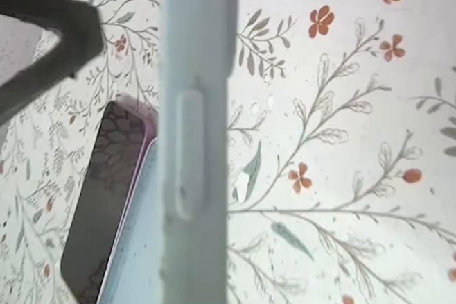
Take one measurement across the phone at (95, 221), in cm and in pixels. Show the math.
Physical size ≈ 14.6 cm
Opposite edges: (72, 291), (132, 111)
Apparent size = √((132 - 72)² + (291 - 111)²) = 190 px
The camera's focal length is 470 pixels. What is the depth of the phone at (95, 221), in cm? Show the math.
Distance from the camera = focal length × physical size / apparent size = 470 × 14.6 / 190 = 36.1 cm
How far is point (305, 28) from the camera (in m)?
0.261
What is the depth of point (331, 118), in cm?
23.6
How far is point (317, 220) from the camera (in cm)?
22.9
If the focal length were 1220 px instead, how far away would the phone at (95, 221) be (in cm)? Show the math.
Distance from the camera = focal length × physical size / apparent size = 1220 × 14.6 / 190 = 93.7 cm
